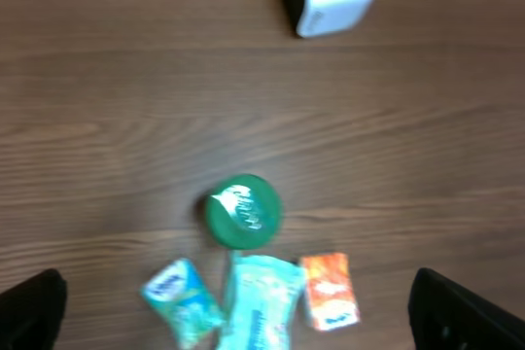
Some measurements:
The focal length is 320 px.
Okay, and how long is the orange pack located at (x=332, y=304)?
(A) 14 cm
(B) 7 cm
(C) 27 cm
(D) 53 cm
(B)
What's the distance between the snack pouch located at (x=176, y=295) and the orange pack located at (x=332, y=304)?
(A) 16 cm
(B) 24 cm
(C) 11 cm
(A)
